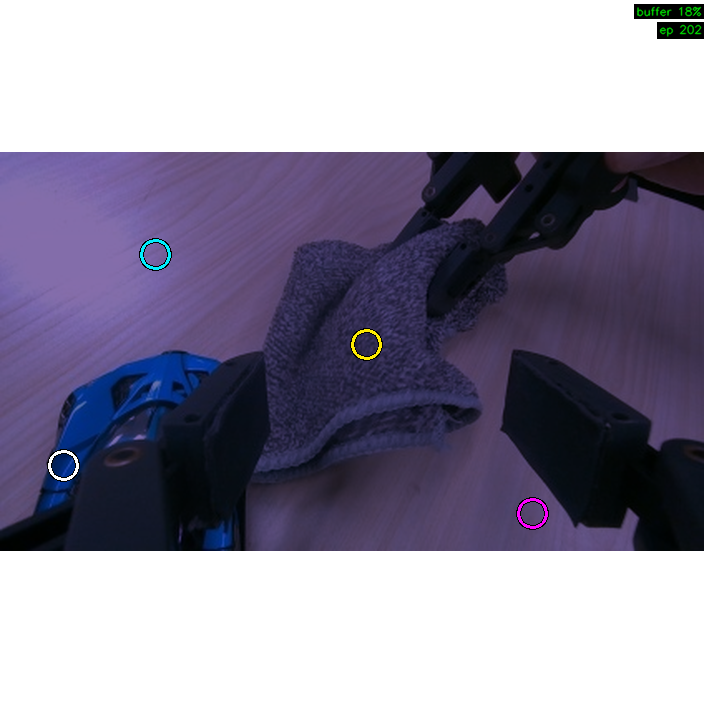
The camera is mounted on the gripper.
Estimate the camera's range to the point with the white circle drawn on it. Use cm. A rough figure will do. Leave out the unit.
12

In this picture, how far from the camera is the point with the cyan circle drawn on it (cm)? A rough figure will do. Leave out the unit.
23

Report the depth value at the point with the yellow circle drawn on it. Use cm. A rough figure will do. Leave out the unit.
14

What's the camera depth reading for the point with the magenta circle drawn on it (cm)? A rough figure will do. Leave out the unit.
16

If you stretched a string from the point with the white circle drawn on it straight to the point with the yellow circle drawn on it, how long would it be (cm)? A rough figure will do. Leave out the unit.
11

